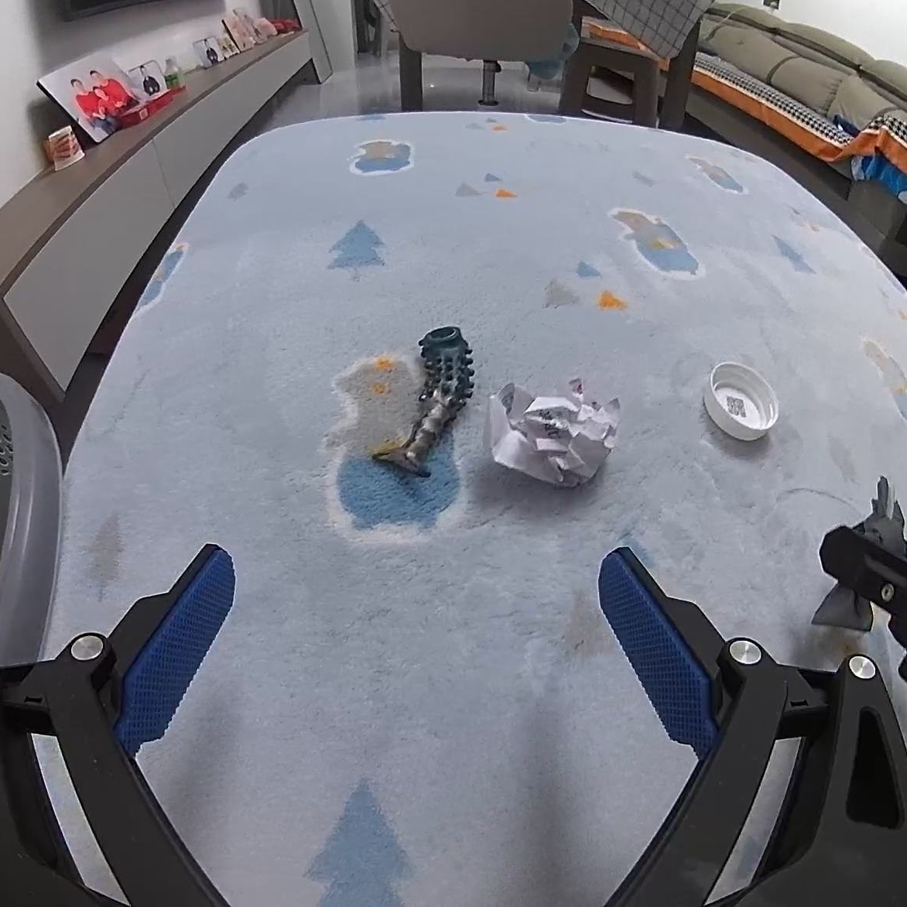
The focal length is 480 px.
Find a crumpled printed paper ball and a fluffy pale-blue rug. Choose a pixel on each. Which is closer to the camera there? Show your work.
Crumpled printed paper ball: pixel (552, 434), depth ≈ 16.3 cm
Fluffy pale-blue rug: pixel (494, 675), depth ≈ 13.2 cm
Depths: 13.2 < 16.3
Closer: fluffy pale-blue rug
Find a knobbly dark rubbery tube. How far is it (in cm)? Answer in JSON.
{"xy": [436, 400], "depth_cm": 18.7}
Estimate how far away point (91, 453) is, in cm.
18.4
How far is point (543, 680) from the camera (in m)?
0.13
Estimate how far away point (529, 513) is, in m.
0.17
